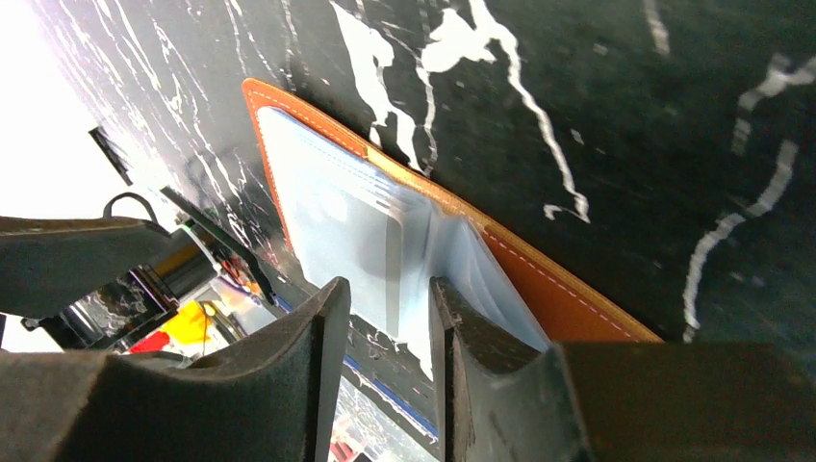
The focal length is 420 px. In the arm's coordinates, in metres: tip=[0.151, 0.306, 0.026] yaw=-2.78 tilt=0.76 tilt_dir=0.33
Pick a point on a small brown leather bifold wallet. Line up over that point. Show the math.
Small brown leather bifold wallet: at (381, 230)
Going straight down, the gripper lands at: (398, 274)
Gap right in the image ≈ -0.008 m
Gap up in the image ≈ 0.017 m
Image right, in the arm's axes = (cos(yaw), sin(yaw)) = (cos(-2.78), sin(-2.78)) = (-0.935, -0.354)
Image up, in the arm's axes = (-sin(yaw), cos(yaw)) = (0.354, -0.935)
Move = gap right × image right + gap up × image up = -0.008 × (-0.935, -0.354) + 0.017 × (0.354, -0.935) = (0.013, -0.013) m
Goal = tip + move = (0.151, 0.306) + (0.013, -0.013) = (0.164, 0.293) m
Distance to move = √(0.013² + (-0.013)²) = 0.018 m
Already lined up (within 0.02 m)? 0.018 < 0.02, so yes
